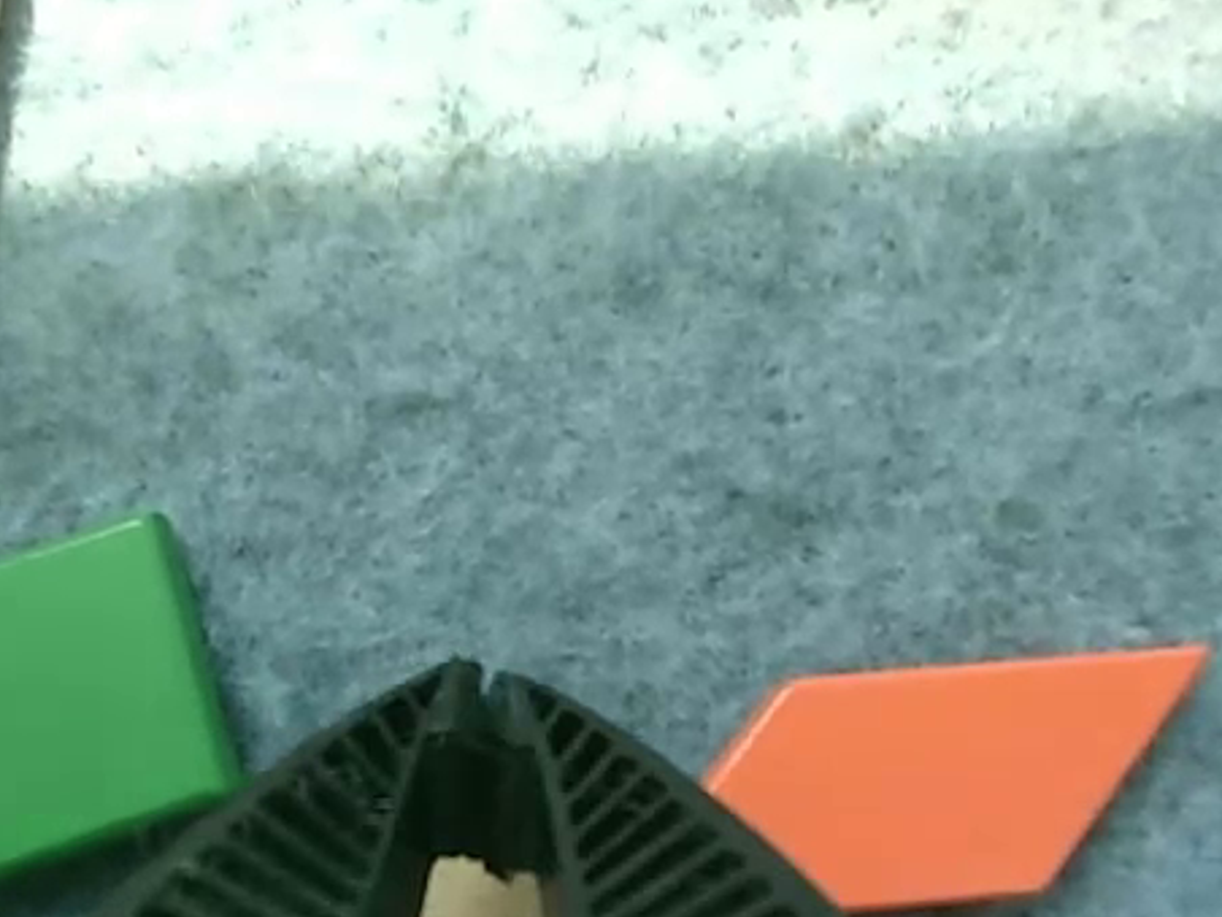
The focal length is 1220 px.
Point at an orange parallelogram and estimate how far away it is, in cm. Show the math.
Location: (952, 769)
Edges: (952, 665), (973, 903)
Apparent size = √((973 − 952)² + (903 − 665)²) = 239 px
Physical size ≈ 2.5 cm
Distance = focal length × physical size ÷ apparent size = 1220 × 2.5 ÷ 239 = 12.8 cm
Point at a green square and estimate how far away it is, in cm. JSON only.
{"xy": [47, 701], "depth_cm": 13.6}
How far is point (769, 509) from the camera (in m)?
0.151
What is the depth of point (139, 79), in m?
0.167
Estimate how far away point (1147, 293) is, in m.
0.157
